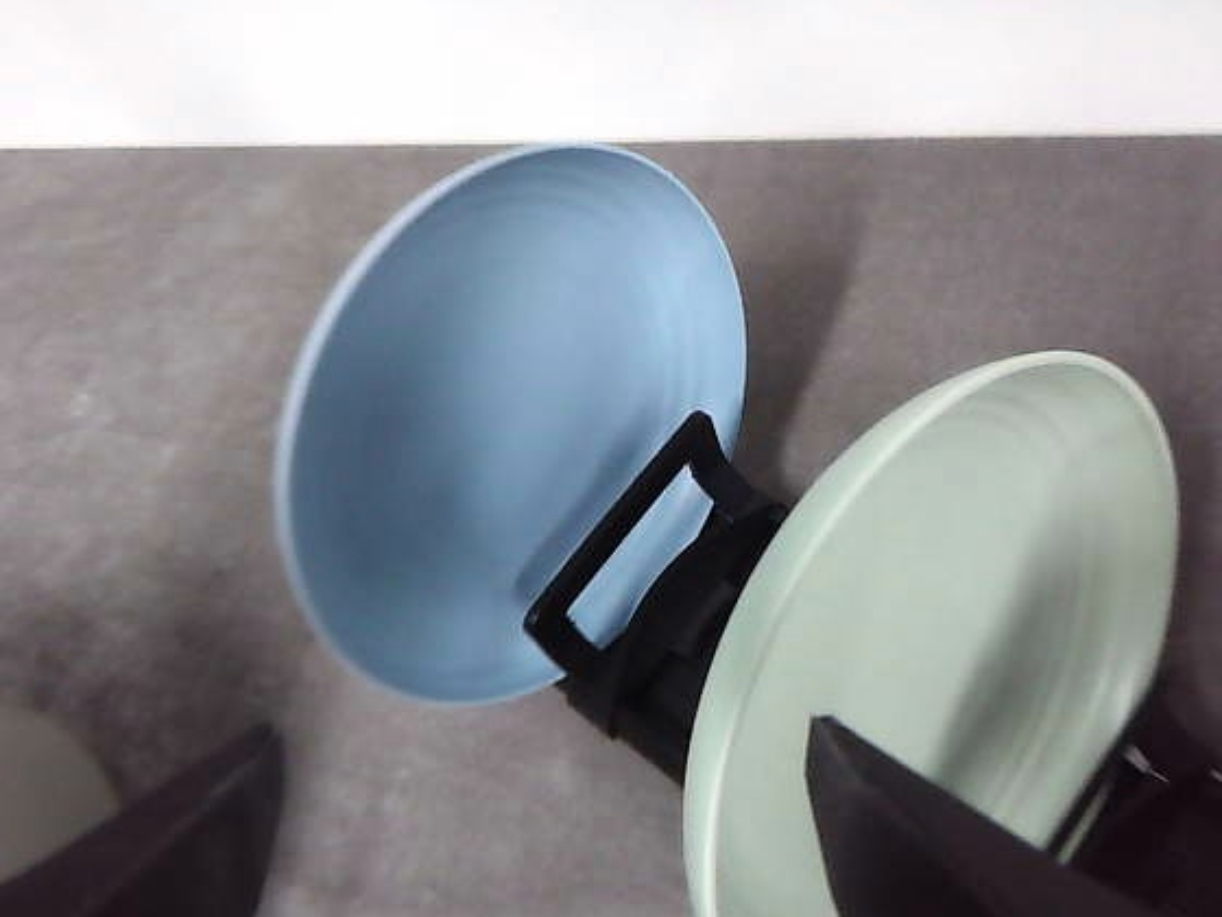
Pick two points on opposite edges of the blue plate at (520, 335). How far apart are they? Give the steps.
True size: about 19.1 cm
Edge pixels: (327, 641), (673, 180)
Size in the image = sqrt((673 - 327)^2 + (641 - 180)^2) = 576 px
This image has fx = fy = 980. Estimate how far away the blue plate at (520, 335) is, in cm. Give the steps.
Depth = focal length * true size / size in the image = 980 * 19.1 / 576 = 32.5 cm
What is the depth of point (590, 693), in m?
0.38
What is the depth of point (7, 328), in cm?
63.2
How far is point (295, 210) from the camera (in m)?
0.60
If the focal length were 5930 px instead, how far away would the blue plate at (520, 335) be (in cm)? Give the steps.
Depth = focal length * true size / size in the image = 5930 * 19.1 / 576 = 196.6 cm
